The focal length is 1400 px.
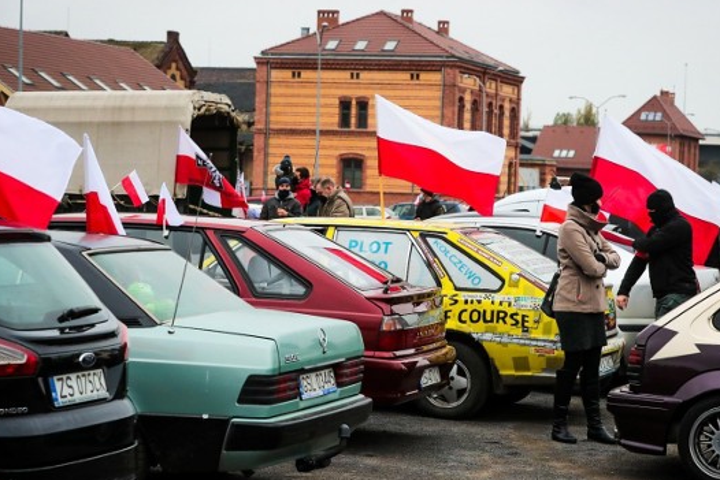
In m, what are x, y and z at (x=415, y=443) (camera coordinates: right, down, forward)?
(0.41, 1.51, 10.41)

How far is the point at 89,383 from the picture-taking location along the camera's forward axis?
20.3 ft

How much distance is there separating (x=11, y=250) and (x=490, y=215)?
914 cm

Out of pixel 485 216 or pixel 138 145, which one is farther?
pixel 138 145

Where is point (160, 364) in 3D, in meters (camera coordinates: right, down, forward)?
(-1.04, 0.65, 7.36)

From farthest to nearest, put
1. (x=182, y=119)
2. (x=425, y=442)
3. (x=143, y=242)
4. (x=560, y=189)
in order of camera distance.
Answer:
(x=182, y=119), (x=560, y=189), (x=425, y=442), (x=143, y=242)

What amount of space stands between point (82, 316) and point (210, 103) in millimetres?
15791

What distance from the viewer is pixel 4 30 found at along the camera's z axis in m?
67.9

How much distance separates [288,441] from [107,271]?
1455 millimetres

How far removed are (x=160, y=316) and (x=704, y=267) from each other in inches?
366

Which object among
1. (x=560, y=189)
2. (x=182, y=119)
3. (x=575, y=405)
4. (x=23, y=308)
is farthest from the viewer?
(x=182, y=119)

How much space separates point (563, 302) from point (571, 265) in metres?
0.29

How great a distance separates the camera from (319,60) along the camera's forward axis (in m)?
78.5

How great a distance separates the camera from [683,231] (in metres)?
11.8

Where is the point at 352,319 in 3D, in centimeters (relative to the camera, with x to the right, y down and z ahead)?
(-5, 55, 965)

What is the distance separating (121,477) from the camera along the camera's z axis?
630cm

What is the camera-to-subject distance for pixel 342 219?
40.0 ft

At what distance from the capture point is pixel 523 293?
1142 centimetres

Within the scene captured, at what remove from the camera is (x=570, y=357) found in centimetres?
1060

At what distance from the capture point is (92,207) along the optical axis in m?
9.35

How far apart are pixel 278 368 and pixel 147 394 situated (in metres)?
0.71

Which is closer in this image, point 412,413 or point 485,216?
point 412,413

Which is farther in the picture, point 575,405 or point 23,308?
point 575,405
